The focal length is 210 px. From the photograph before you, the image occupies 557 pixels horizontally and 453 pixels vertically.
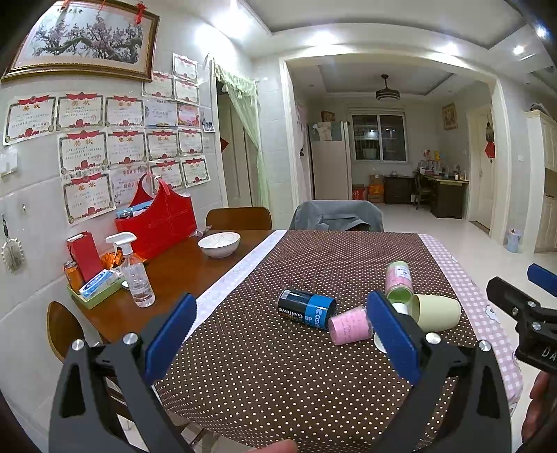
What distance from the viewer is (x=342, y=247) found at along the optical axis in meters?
0.762

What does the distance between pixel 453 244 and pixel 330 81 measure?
360.9 centimetres

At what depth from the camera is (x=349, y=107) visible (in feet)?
14.072

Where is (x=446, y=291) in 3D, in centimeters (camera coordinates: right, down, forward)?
(43.5, 15.2, 41.6)

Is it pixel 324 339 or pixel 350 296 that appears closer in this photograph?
pixel 324 339

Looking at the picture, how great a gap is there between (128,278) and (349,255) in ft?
2.282

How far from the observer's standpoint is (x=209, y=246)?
83.0 cm

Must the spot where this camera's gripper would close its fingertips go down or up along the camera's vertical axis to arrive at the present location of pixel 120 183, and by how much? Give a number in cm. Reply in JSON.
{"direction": "up", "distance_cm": 28.5}

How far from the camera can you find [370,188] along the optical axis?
462.3cm

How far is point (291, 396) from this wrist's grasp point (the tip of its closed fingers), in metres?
0.249

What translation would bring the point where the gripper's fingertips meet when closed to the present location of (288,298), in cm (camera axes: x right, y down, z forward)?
(1.8, 9.6, 28.9)

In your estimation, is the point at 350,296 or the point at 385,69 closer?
the point at 350,296

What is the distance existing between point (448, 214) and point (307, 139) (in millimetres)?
3068

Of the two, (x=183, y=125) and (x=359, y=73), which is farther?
(x=359, y=73)

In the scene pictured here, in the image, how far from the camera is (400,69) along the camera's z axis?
240.4 centimetres

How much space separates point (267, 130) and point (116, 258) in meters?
2.253

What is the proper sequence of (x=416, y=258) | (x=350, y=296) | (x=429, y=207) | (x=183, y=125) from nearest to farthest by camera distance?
(x=350, y=296) < (x=416, y=258) < (x=183, y=125) < (x=429, y=207)

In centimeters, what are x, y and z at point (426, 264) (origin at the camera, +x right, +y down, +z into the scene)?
(47.0, 9.9, 56.3)

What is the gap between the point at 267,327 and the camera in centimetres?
42.0

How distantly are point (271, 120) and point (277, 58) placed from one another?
2.938 ft

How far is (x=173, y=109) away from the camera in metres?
1.113

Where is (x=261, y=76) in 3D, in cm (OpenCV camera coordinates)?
(-22.8, -200.1, 219.5)

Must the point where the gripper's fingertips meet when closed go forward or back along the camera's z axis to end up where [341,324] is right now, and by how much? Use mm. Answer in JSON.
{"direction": "forward", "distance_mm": 207}

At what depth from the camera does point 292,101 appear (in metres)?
2.369

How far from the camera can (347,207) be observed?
3.784 ft

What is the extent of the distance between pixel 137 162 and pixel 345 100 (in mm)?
4920

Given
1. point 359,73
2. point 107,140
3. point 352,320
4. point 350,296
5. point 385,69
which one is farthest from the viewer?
point 359,73
